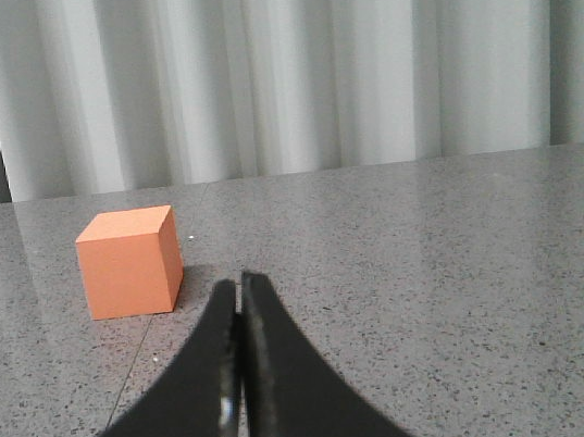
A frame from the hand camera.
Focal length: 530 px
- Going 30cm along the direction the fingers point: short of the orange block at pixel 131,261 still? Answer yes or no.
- No
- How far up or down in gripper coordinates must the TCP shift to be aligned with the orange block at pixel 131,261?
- Move 123mm down.
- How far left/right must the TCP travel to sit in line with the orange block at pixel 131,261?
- Looks like 77mm to the left.
